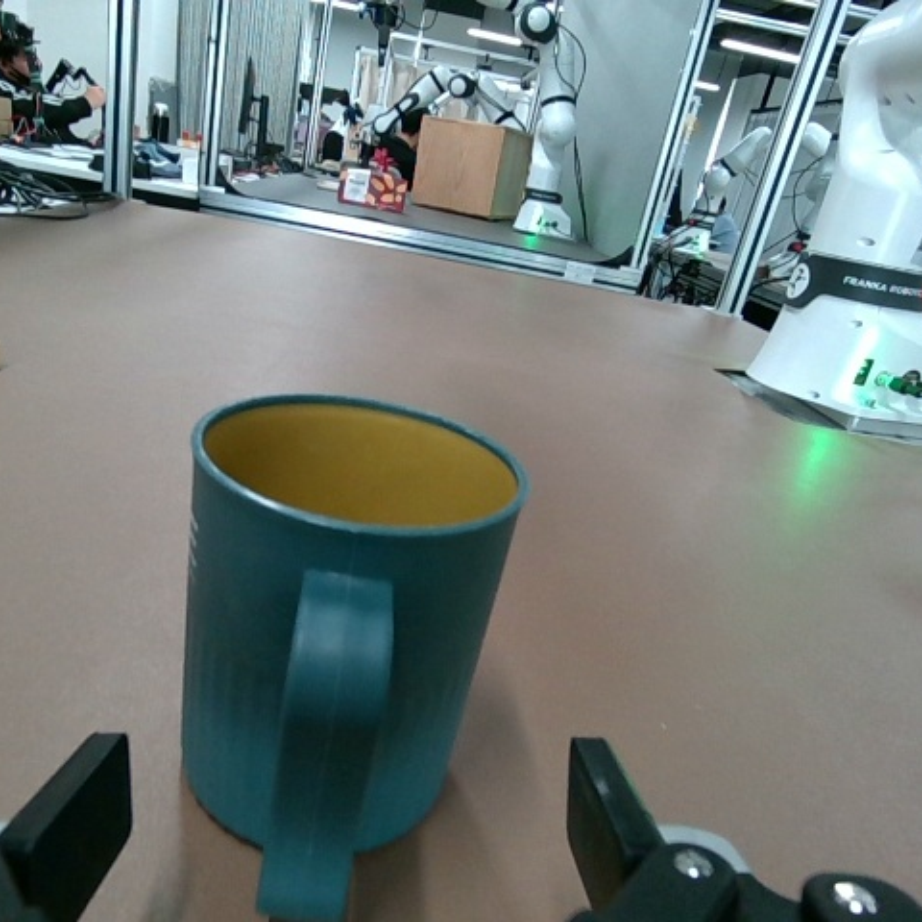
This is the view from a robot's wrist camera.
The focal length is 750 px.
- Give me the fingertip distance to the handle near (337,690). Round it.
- 0.04 meters away.
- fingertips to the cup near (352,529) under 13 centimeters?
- yes
